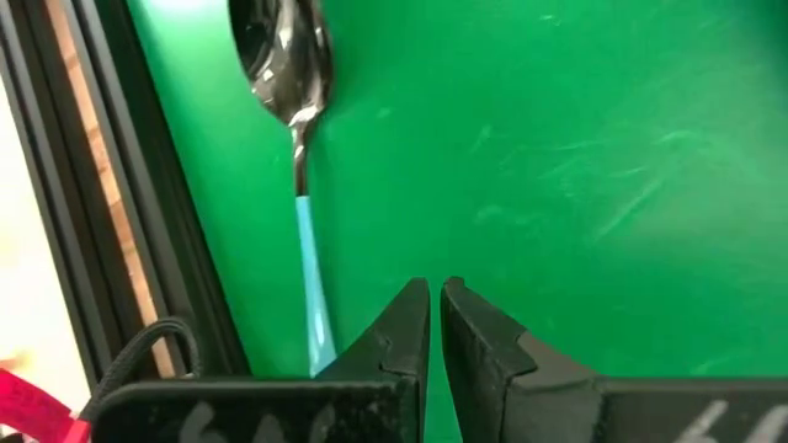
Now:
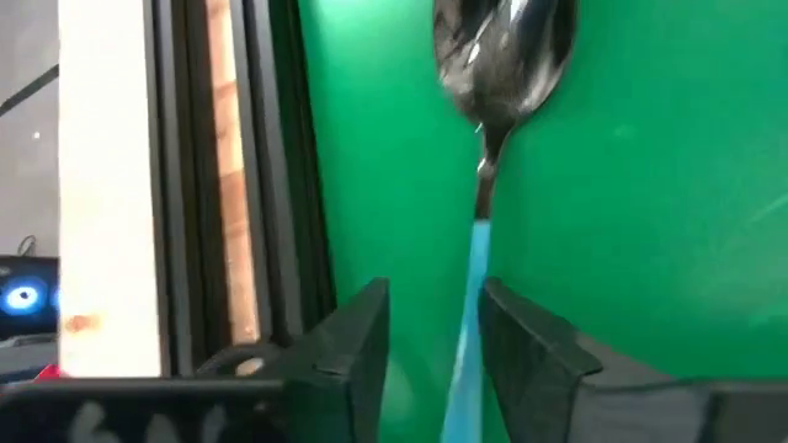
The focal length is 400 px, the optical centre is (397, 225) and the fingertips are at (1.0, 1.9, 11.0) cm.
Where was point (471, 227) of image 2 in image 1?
[295, 203]
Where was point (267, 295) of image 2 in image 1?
[161, 296]
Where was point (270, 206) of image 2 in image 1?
[151, 219]
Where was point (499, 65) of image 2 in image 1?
[285, 81]
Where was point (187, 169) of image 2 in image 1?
[75, 205]
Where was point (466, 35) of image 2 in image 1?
[261, 57]
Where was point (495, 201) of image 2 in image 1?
[310, 180]
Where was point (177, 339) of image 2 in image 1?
[96, 349]
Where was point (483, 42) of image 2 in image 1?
[272, 66]
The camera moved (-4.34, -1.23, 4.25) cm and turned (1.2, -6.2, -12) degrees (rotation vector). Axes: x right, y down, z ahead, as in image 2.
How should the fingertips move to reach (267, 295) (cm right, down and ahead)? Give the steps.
Same point in image 1: (161, 296)
Lens distortion: small
With the camera's turn undone = (161, 296) rotated by (-1.2, 6.2, 12) degrees = (206, 257)
Parallax in x = 206 - 267 = -61 px
Pixels from centre = 206 - 397 = -191 px
Depth = (focal length * move right - pixels from centre * move ahead) / parallax = (400 * (-4.34) - (-191) * 4.25) / (-61) = (-1736 - (-811.75)) / (-61) = -924.25 / (-61) = 15.2 cm
Right of the camera = (x - centre x) * depth / focal length = (267 - 397) * 15.2 / 400 = -4.9 cm
Down from the camera = (y - centre y) * depth / focal length = (295 - 225) * 15.2 / 400 = 2.7 cm
Offset = (right, down, depth) - fingertips = (-4.9, 2.7, 15.2) - (1.0, 1.9, 11.0) = (-5.9, 0.8, 4.2) cm
Between the fingers? no
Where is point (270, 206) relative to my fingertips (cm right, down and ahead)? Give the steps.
Same point in image 1: (151, 219)
Lens distortion: small
With the camera's turn undone = (151, 219) rotated by (-1.2, 6.2, 12) degrees = (212, 184)
Parallax in x = 212 - 270 = -58 px
Pixels from centre = 212 - 397 = -185 px
Depth = (focal length * move right - pixels from centre * move ahead) / parallax = (400 * (-4.34) - (-185) * 4.25) / (-58) = (-1736 - (-786.25)) / (-58) = -949.75 / (-58) = 16.4 cm
Right of the camera = (x - centre x) * depth / focal length = (270 - 397) * 16.4 / 400 = -5.2 cm
Down from the camera = (y - centre y) * depth / focal length = (206 - 225) * 16.4 / 400 = -0.8 cm
Offset = (right, down, depth) - fingertips = (-5.2, -0.8, 16.4) - (1.0, 1.9, 11.0) = (-6.2, -2.7, 5.4) cm
Between the fingers? no
